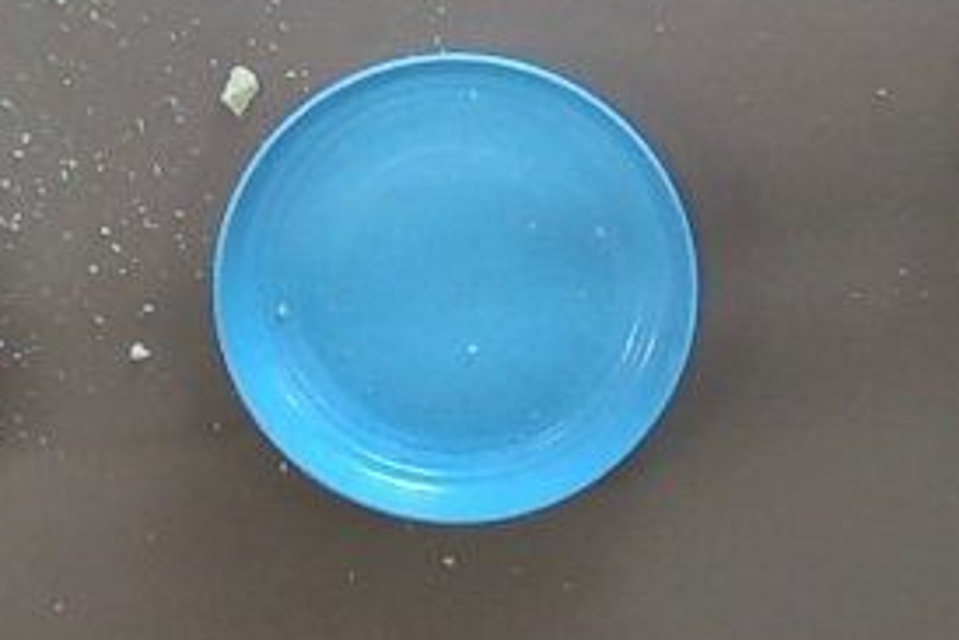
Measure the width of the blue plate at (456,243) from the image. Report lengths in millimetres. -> 197 millimetres.
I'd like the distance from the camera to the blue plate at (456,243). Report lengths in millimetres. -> 568 millimetres.
